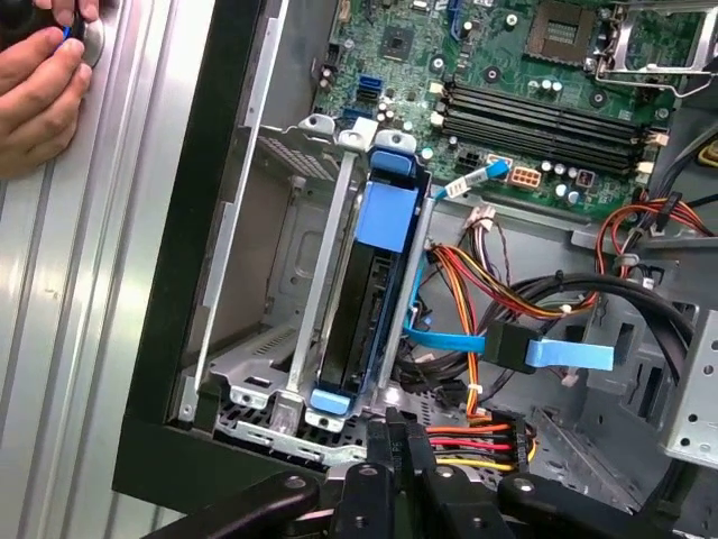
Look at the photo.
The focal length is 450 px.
The range offset of pixel (298, 108) beyond pixel (508, 332) is seventeen centimetres.
The range offset of the table at pixel (100, 336) beyond pixel (649, 331) is six centimetres.
The range offset of pixel (98, 350) beyond pixel (616, 238) is seven centimetres.
The camera's distance to pixel (515, 270) comes out to thirty-three centimetres.
Relative to the camera, pixel (663, 43) sits at a depth of thirty centimetres.
Between pixel (508, 332) and the table at pixel (100, 336), the distance is thirty-six centimetres.
